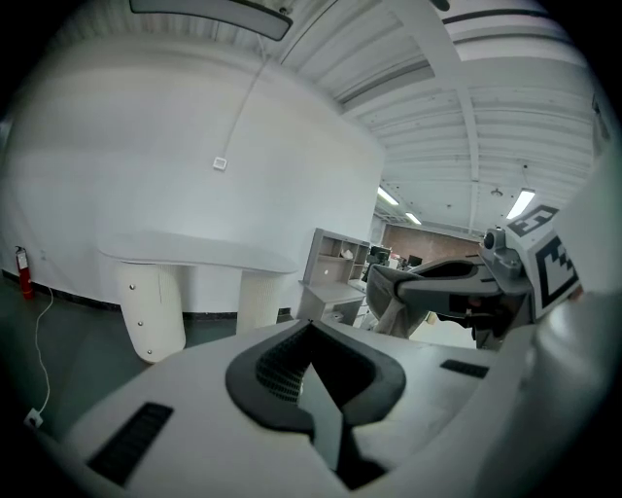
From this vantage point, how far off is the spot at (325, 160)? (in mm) Its depth is about 1444 mm.
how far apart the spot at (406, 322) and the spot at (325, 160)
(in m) Best guess: 1.667 m.
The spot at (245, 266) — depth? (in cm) It's roughly 70.5 cm from the lens.
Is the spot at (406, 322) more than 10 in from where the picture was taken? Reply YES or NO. NO
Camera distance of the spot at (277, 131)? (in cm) 110.8 cm or so.
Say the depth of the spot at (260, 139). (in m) It's 1.054 m away.
